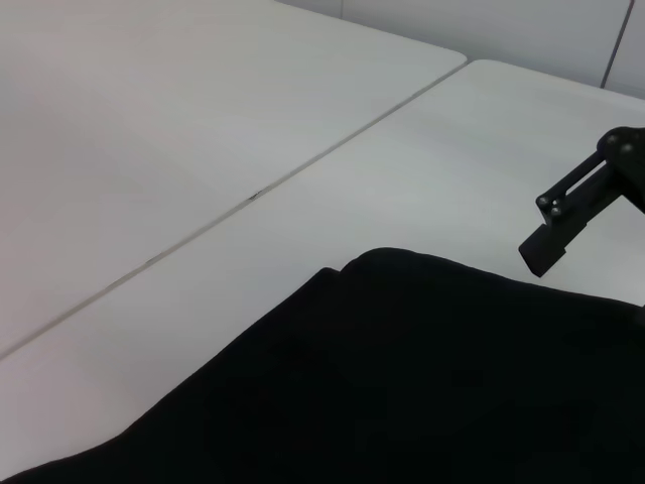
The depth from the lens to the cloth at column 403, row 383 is 13.4 in.
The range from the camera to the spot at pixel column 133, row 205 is 18.6 in.
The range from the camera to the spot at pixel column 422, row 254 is 16.9 in.
